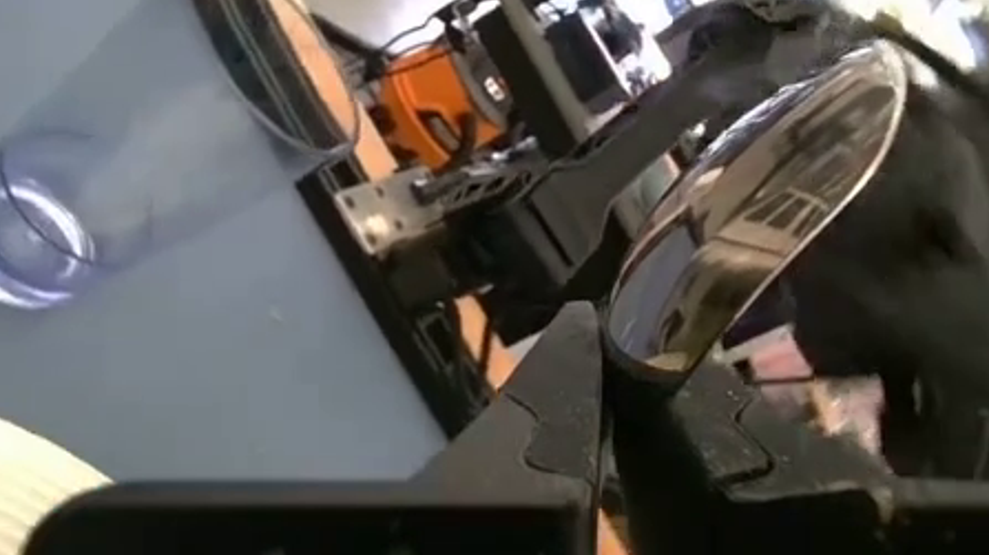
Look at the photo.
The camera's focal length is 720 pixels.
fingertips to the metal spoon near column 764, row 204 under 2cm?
Nope.
